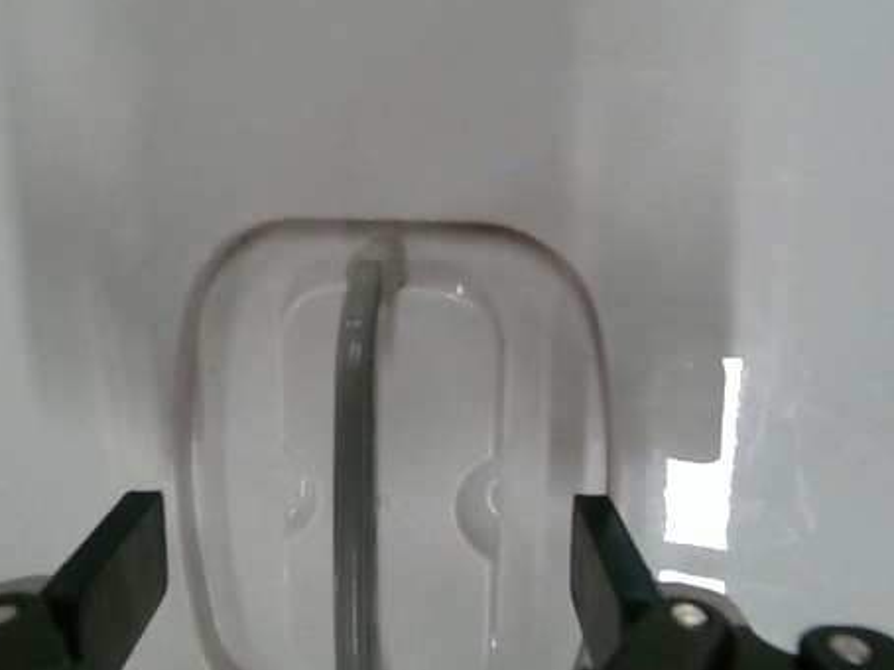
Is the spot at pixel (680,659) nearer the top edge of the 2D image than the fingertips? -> No.
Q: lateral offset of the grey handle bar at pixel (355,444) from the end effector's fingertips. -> Left: 0.3 cm.
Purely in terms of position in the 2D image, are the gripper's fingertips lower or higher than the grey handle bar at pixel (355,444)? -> Lower.
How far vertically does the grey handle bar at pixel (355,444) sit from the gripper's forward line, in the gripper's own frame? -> Up: 2.0 cm.
